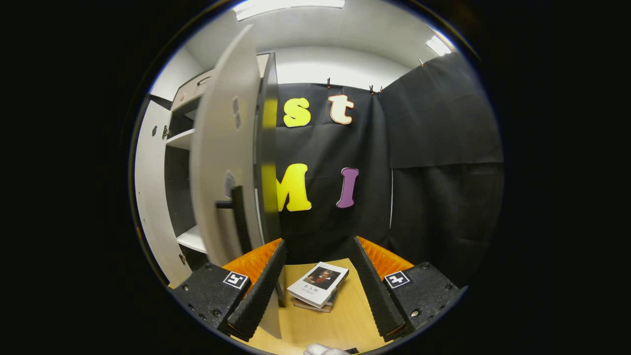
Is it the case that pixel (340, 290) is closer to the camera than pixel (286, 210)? Yes
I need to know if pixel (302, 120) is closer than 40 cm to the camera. No
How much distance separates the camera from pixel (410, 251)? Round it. That's 79 cm.
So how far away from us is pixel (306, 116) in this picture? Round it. The depth is 85 cm.
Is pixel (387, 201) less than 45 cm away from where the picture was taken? No
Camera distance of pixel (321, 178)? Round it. 92 cm.
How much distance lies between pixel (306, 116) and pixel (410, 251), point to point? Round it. That's roughly 126 cm.
